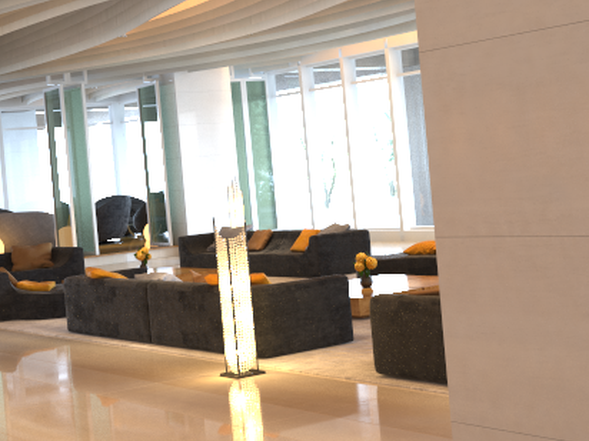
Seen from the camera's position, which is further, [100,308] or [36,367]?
[100,308]

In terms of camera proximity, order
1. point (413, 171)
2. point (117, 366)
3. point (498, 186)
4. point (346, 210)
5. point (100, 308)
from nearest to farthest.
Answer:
point (498, 186), point (117, 366), point (100, 308), point (413, 171), point (346, 210)

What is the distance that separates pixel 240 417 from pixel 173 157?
1683 cm

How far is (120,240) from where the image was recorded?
28.5 metres

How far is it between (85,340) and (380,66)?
1201 centimetres

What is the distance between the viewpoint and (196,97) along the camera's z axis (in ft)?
80.2

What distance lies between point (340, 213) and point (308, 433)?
17446 mm

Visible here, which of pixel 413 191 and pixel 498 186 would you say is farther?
pixel 413 191

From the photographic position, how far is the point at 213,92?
24.7m

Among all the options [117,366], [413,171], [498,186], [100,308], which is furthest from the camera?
[413,171]

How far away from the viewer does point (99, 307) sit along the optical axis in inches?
491

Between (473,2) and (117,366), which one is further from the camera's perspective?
(117,366)

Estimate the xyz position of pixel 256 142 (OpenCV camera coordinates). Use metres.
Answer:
(-0.77, -1.61, 25.78)

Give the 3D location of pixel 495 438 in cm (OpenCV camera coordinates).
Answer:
(65, 71, 413)

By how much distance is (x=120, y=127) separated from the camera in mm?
31835

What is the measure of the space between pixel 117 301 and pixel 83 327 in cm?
88

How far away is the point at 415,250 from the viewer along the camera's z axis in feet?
50.5

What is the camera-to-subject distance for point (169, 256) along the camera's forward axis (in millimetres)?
24420

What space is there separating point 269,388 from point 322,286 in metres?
1.75

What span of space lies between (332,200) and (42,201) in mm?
9090

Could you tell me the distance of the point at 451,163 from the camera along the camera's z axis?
417 cm

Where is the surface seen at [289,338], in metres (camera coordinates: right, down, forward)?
(-0.04, 0.95, 10.24)

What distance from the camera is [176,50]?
1997 centimetres
